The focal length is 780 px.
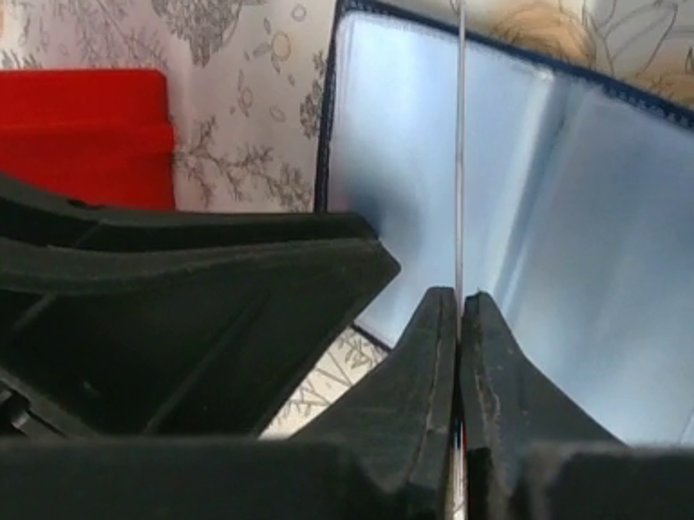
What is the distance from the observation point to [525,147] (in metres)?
0.190

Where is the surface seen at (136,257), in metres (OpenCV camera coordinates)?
(-0.050, -0.001, 0.200)

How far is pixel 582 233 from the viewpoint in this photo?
18.7 cm

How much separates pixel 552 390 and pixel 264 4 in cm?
20.4

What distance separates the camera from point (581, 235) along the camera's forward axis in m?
0.188

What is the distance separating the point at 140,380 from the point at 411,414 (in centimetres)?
13.0

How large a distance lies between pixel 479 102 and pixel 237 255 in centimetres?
7.2

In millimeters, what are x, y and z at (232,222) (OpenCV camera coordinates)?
(-31, -11, 224)

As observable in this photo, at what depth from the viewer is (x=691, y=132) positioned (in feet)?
0.535

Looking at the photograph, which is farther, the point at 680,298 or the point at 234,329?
the point at 234,329

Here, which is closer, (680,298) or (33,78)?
(680,298)

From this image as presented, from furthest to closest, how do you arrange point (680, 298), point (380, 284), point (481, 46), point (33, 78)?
point (33, 78)
point (380, 284)
point (481, 46)
point (680, 298)

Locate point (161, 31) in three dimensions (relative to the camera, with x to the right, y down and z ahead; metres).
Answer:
(-0.069, -0.088, 0.306)

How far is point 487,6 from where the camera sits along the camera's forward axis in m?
0.199

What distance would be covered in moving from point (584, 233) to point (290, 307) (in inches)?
3.08

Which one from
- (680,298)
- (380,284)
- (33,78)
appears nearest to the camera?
(680,298)

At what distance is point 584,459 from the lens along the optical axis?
0.106 feet

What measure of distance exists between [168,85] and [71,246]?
4.46 inches

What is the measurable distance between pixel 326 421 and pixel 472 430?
0.016 metres

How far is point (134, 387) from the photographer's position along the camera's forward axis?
0.662 feet

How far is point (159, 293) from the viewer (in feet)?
0.648

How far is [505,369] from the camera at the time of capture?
9.9 centimetres
